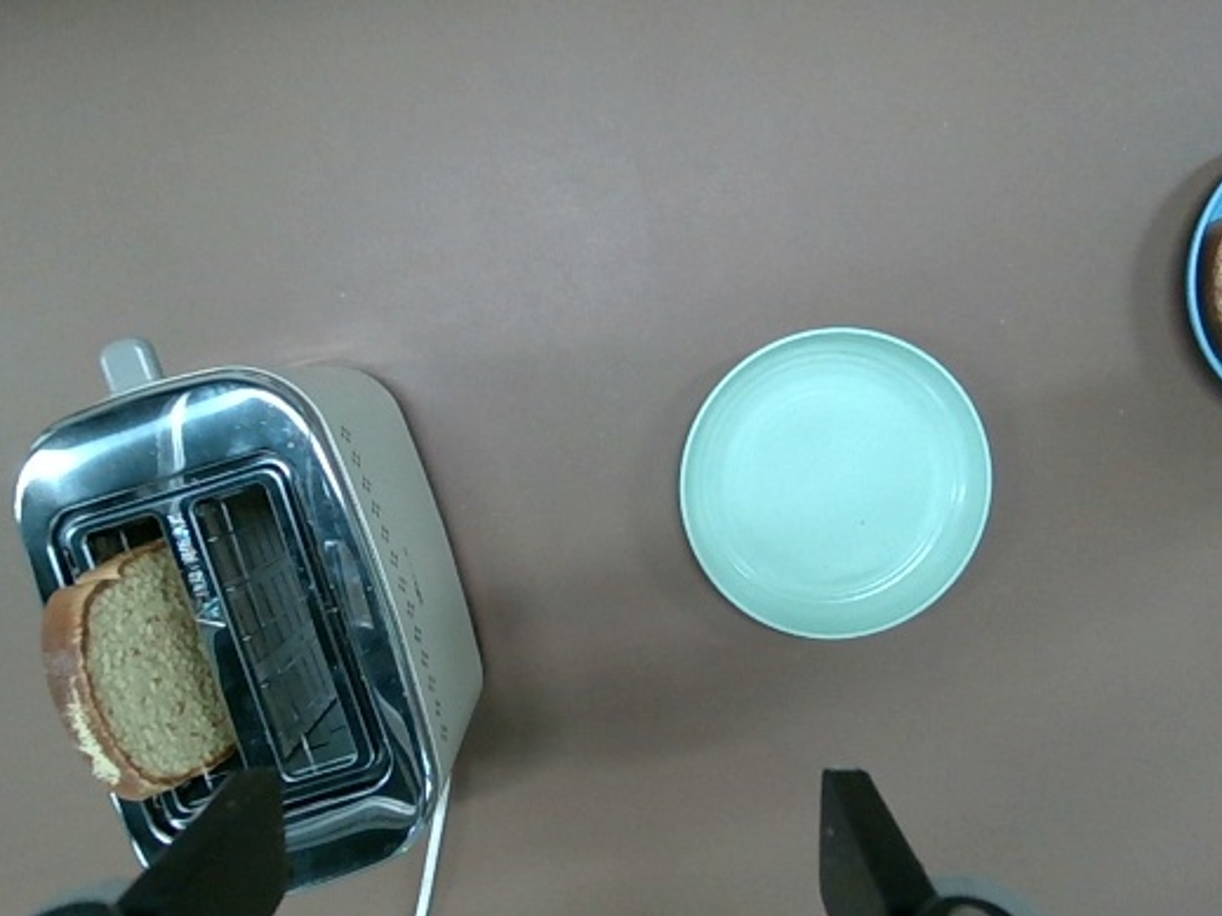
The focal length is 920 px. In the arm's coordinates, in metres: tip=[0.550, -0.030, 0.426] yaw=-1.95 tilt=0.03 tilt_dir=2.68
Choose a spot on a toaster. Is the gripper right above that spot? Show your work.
Toaster: pixel (382, 549)
Spot straight below the gripper: (598, 463)
Offset right in the picture ≈ -0.102 m
Offset up in the picture ≈ -0.018 m
Picture right, in the arm's axes = (cos(yaw), sin(yaw)) = (cos(-1.95), sin(-1.95)) = (-0.370, -0.929)
Picture up, in the arm's axes = (-sin(yaw), cos(yaw)) = (0.929, -0.370)
Move = offset right × picture right + offset up × picture up = -0.102 × (-0.370, -0.929) + (-0.018) × (0.929, -0.370) = (0.021, 0.101) m
Target = tip + move = (0.550, -0.030) + (0.021, 0.101) = (0.571, 0.071) m
Distance to move = √(0.021² + 0.101²) = 0.103 m
Lined up (within 0.02 m)? 0.103 ≥ 0.02, so no
